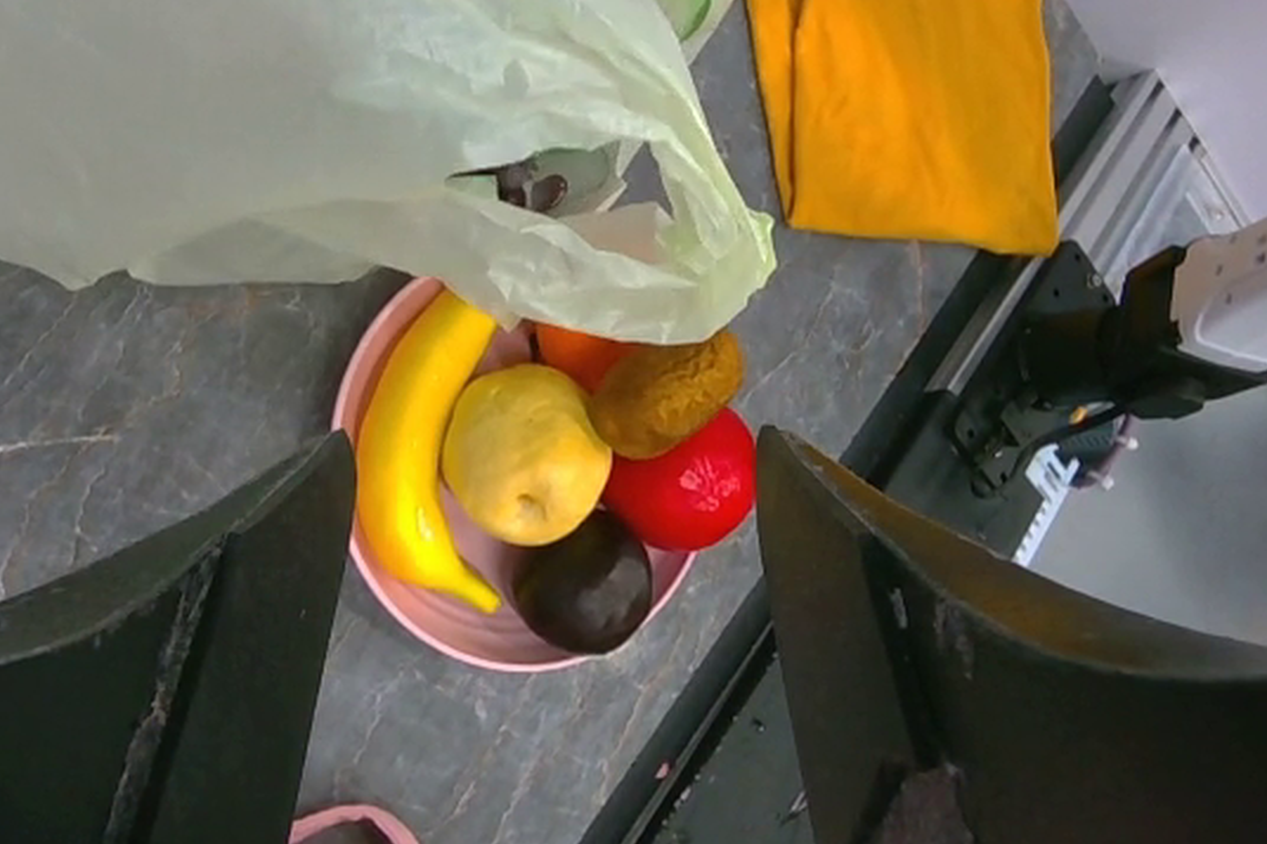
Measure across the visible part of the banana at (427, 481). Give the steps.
Real size ≈ 12.2 cm
Edge pixels: (424, 311), (429, 587)
Apparent size = √((429 - 424)² + (587 - 311)²) = 276 px
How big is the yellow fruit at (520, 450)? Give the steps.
Real size ≈ 7.5 cm
Edge pixels: (487, 376), (559, 535)
Apparent size = √((559 - 487)² + (535 - 376)²) = 175 px
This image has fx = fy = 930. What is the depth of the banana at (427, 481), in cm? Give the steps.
Depth = focal length × real size / apparent size = 930 × 12.2 / 276 = 41.1 cm
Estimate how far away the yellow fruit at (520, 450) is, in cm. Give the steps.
Depth = focal length × real size / apparent size = 930 × 7.5 / 175 = 39.9 cm
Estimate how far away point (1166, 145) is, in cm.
75.8
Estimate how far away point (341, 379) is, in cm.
42.5
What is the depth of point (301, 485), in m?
0.119
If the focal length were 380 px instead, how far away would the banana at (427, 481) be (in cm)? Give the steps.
Depth = focal length × real size / apparent size = 380 × 12.2 / 276 = 16.8 cm
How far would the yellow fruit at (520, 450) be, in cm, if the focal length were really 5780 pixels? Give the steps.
Depth = focal length × real size / apparent size = 5780 × 7.5 / 175 = 247.7 cm
